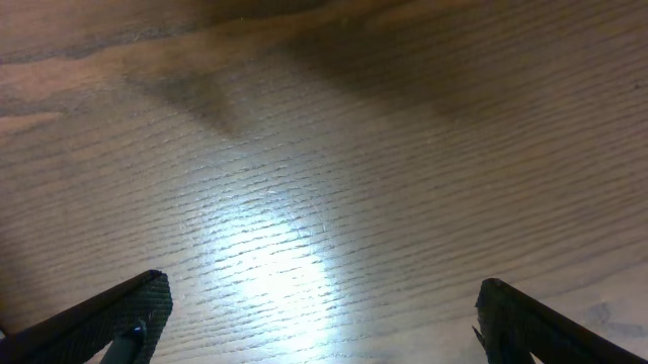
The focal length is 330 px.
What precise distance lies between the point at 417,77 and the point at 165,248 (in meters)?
0.146

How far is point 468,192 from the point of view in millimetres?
164

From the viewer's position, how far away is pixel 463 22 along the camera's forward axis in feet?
0.459

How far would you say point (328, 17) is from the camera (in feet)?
0.448

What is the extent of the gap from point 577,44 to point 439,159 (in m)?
0.078

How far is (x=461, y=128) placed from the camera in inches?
6.06

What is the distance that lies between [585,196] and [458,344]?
108 millimetres

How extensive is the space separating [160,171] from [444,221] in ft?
0.464

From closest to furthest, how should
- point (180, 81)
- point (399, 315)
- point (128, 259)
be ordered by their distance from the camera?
1. point (180, 81)
2. point (128, 259)
3. point (399, 315)

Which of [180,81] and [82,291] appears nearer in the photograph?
[180,81]

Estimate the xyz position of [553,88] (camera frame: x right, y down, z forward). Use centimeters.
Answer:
(10.8, -4.3, 15.1)

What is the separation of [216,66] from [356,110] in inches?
2.52

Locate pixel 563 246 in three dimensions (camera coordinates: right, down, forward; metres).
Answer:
(0.132, 0.036, 0.177)

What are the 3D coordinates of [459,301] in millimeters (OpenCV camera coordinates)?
(78, 68, 184)

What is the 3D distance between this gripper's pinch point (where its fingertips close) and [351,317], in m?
0.099

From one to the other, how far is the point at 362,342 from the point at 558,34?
0.183 m

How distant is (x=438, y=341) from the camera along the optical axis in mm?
192

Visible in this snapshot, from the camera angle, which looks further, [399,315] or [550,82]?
[399,315]

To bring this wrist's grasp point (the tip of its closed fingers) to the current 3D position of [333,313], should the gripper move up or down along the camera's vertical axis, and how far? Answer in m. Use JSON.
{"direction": "down", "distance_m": 0.039}

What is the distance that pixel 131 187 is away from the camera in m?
0.153

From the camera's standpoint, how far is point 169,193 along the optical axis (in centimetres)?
15.5

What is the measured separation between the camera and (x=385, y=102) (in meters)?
0.148

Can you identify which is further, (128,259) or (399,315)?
(399,315)

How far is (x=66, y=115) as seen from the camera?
0.465ft

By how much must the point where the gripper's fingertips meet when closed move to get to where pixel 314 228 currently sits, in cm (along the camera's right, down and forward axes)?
(-0.3, -1.1, 7.0)

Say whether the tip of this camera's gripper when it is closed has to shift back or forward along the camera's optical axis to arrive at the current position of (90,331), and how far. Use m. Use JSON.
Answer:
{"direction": "back", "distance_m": 0.028}

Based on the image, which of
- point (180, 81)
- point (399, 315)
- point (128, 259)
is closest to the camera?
point (180, 81)
